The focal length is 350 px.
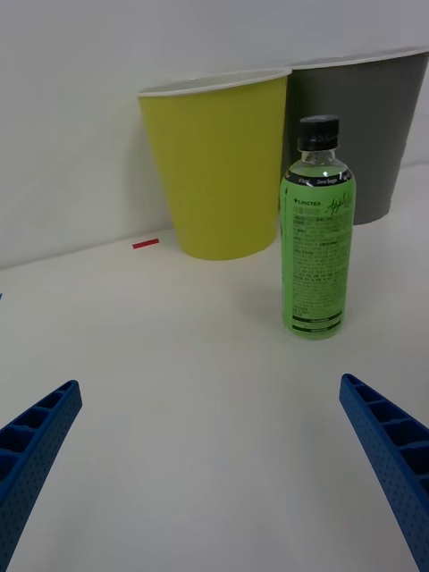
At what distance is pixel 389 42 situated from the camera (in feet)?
1.991

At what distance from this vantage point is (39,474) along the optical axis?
0.109 m

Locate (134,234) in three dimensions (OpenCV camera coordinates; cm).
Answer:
(-14.2, -9.6, 63.6)

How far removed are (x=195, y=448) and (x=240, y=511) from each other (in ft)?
0.192

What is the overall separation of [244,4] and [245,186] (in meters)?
0.292

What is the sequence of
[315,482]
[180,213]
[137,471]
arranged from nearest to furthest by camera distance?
[315,482]
[137,471]
[180,213]

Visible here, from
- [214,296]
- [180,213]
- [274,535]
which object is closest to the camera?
[274,535]

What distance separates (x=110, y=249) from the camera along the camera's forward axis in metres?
0.602

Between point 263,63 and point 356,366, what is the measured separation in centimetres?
50.0

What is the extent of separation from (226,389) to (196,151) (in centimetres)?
28.2

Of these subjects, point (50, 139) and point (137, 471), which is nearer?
point (137, 471)

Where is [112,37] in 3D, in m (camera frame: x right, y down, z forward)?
(-0.141, -0.349, 0.484)

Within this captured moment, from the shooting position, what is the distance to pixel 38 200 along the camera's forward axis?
0.560m

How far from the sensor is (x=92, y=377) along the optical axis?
0.355 meters

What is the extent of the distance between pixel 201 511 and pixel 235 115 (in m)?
0.384

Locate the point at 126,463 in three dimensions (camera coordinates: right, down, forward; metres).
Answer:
(-0.066, 0.134, 0.267)

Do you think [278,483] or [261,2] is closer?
[278,483]

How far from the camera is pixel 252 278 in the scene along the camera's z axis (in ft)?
1.554

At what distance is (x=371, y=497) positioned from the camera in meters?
0.221

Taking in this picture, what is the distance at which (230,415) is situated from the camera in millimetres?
293

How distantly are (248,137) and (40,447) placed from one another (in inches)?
15.69

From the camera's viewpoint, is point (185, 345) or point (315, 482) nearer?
point (315, 482)

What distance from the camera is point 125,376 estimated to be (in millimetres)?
350
